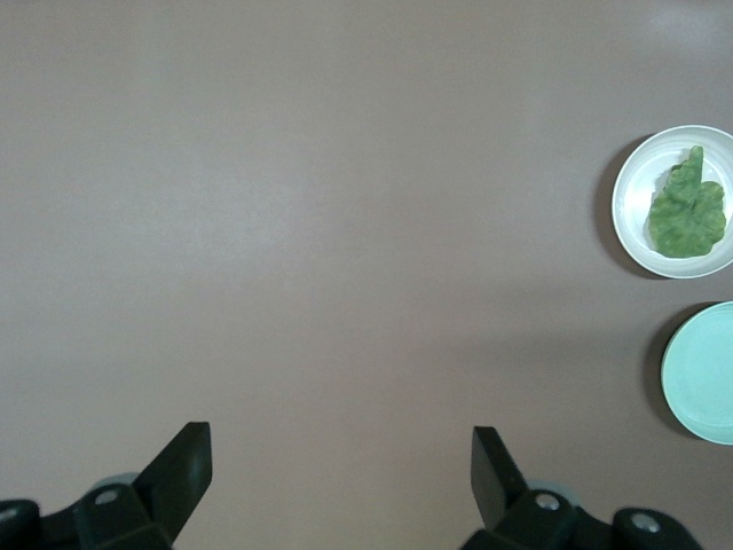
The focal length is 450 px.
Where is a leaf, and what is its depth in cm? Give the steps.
Pixel: (685, 214)
Edges: (682, 163), (689, 256)
Size in pixels = √((689 - 682)² + (256 - 163)²) = 93 px
True size ≈ 12.6 cm
Depth = focal length · true size / size in pixels = 450 · 12.6 / 93 = 61.0 cm
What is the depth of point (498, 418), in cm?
62.6
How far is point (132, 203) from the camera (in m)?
0.609
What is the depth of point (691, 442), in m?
0.625
